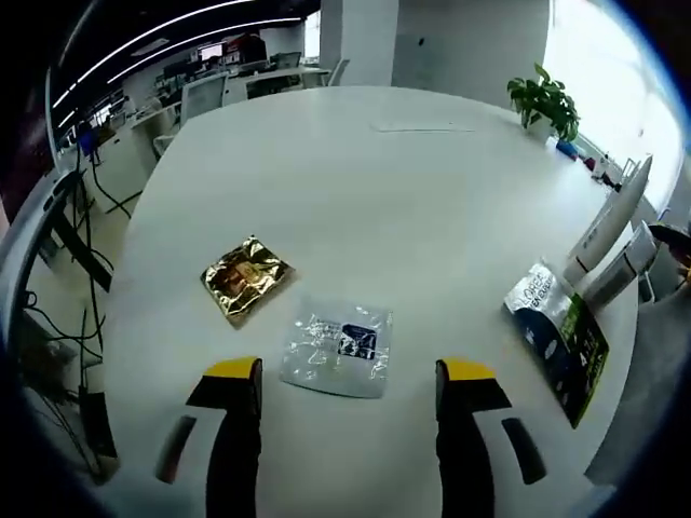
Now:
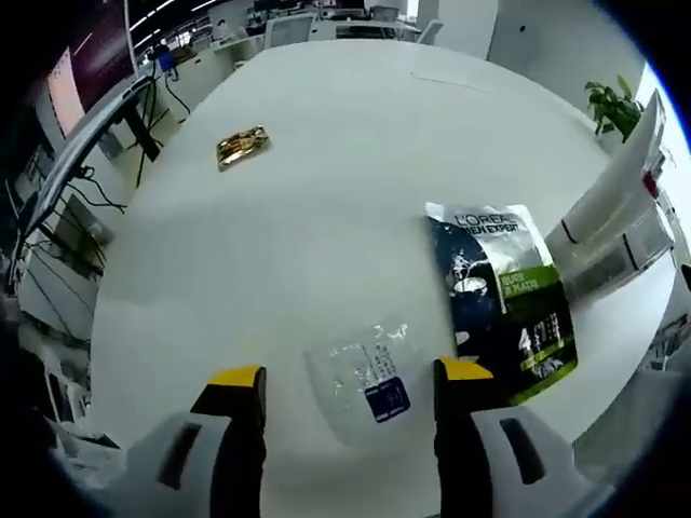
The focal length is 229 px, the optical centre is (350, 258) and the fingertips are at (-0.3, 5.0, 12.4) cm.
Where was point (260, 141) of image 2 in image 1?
[274, 269]
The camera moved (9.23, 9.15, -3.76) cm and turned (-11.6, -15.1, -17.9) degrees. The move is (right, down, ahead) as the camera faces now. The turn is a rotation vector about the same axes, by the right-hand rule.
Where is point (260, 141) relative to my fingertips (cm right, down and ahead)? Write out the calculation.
Same point in image 1: (274, 269)
Lens distortion: too large to triangulate
Estimated depth ≈ 21.7 cm
Right of the camera ≈ -10.0 cm
Down from the camera ≈ -13.0 cm
Offset = (right, down, depth) - fingertips = (-10.0, -13.0, 21.7) - (-0.3, 5.0, 12.4) = (-9.7, -18.0, 9.3) cm
Between the fingers? no
